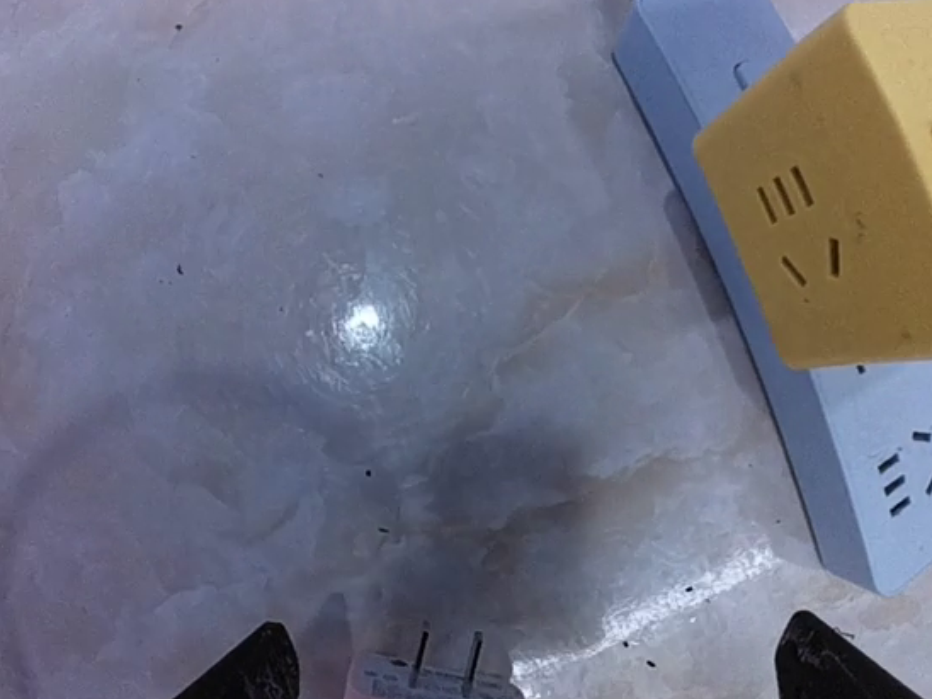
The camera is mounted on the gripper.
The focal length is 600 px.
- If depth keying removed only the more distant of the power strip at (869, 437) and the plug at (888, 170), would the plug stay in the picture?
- yes
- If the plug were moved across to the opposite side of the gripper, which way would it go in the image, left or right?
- left
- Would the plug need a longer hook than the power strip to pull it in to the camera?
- no
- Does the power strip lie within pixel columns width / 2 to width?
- yes
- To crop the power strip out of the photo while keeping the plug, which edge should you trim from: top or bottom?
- bottom
